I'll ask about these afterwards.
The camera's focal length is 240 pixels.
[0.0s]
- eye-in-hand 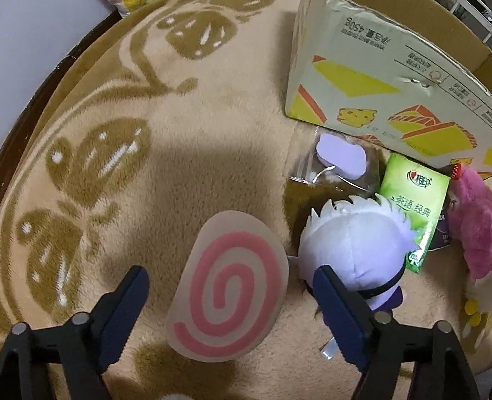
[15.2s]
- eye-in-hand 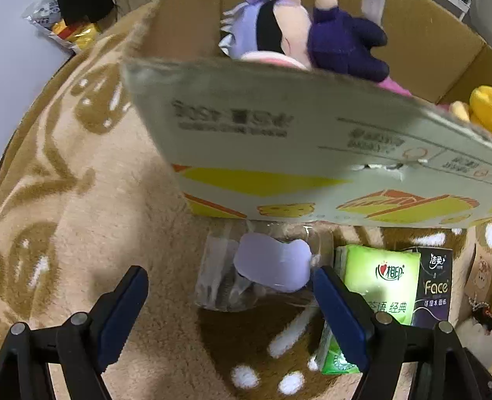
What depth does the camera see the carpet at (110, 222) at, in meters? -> Roughly 0.141 m.
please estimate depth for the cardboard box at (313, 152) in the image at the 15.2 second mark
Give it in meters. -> Roughly 0.061 m.
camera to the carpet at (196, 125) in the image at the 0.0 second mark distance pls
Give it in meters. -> Roughly 0.183 m.
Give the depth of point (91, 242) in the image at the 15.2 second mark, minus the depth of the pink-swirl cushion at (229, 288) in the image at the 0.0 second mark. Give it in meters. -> 0.029 m.
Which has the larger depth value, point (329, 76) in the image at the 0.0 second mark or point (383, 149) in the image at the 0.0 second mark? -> Point (383, 149) in the image at the 0.0 second mark.
